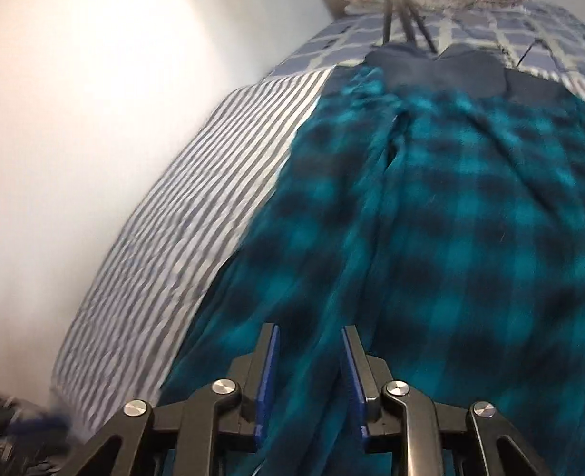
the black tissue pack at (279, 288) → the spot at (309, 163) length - not in frame
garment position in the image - (468, 258)
